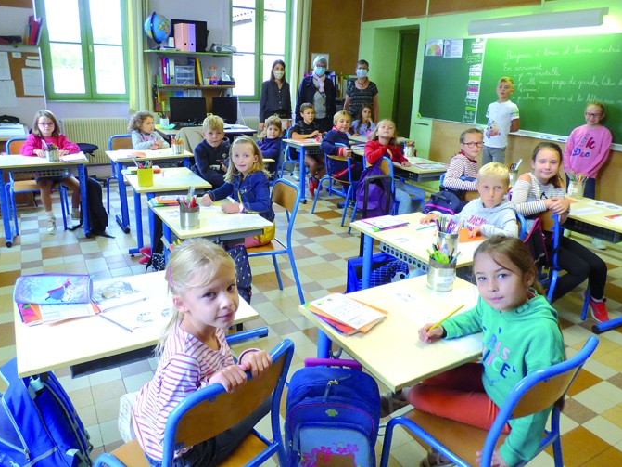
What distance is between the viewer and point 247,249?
10.4 ft

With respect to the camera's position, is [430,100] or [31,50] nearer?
[31,50]

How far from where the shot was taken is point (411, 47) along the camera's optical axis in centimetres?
817

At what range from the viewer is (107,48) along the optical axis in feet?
22.5

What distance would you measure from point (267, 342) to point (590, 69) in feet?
14.3

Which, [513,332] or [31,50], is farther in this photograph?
[31,50]

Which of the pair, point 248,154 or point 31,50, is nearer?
point 248,154

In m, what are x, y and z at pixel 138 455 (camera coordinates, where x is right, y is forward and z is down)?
(-0.49, 1.39, 0.62)

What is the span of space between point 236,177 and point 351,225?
92 cm

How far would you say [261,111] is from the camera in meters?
7.26

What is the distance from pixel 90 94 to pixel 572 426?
689 centimetres

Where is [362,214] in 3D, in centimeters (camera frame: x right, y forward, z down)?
(44, 413, -16)

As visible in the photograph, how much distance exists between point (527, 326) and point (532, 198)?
2.04 metres

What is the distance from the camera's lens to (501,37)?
5.76 metres

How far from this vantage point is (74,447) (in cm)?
157

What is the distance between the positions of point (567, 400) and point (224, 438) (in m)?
1.90

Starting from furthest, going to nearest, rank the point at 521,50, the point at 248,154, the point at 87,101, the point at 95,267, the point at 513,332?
the point at 87,101 → the point at 521,50 → the point at 95,267 → the point at 248,154 → the point at 513,332

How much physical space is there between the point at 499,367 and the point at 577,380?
1505mm

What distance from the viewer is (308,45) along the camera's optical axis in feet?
26.1

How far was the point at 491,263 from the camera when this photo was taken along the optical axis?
1519mm

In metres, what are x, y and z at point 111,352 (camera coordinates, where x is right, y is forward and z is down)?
(-0.61, 1.50, 0.36)

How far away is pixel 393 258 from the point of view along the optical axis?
2.99 meters

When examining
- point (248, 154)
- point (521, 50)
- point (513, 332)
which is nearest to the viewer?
point (513, 332)
